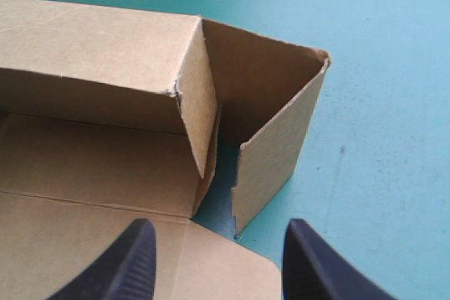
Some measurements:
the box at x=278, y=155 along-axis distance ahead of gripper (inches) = 9
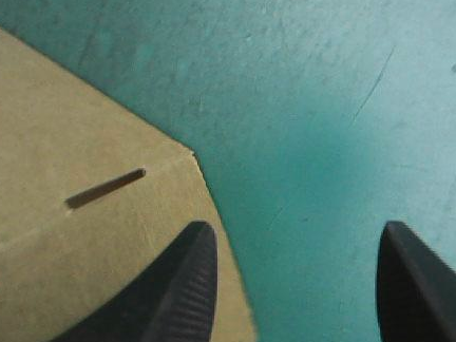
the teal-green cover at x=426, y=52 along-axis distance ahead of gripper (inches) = 6
